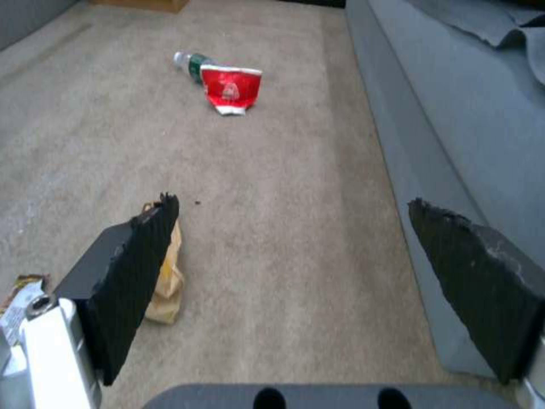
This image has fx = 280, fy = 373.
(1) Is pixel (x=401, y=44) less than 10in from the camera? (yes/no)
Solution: No
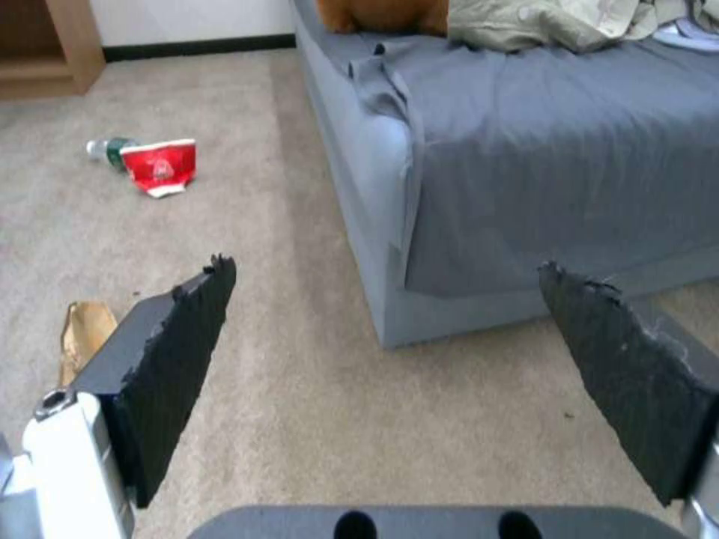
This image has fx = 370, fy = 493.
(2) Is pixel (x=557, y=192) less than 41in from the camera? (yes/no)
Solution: Yes
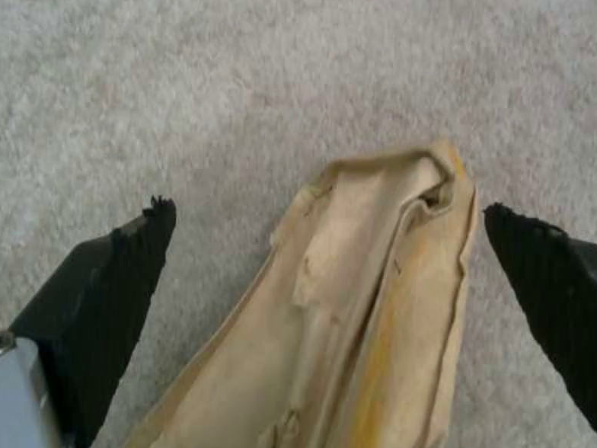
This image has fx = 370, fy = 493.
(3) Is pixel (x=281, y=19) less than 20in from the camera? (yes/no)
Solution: Yes
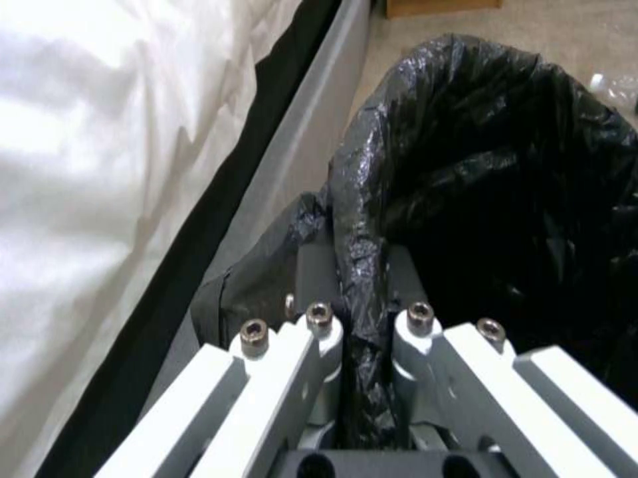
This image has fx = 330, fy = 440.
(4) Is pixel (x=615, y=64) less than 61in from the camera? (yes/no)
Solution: Yes
